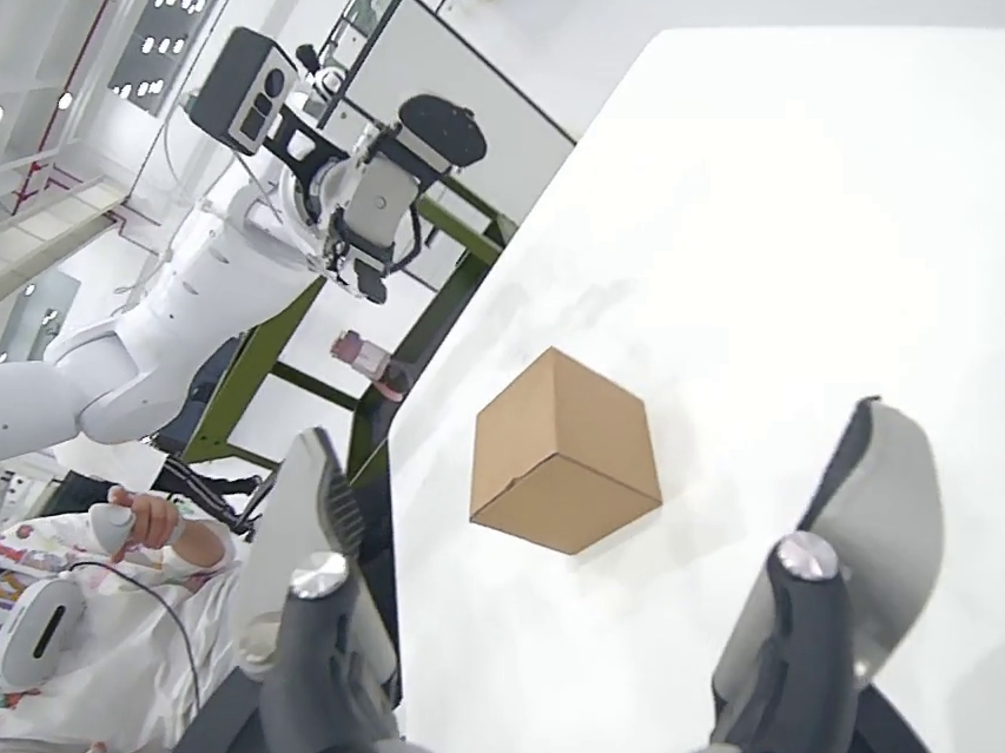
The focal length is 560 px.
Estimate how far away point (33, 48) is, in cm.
482.2
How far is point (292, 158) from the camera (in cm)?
41.4
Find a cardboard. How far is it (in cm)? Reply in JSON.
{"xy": [563, 463], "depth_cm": 29.6}
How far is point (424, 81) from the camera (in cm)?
153.9
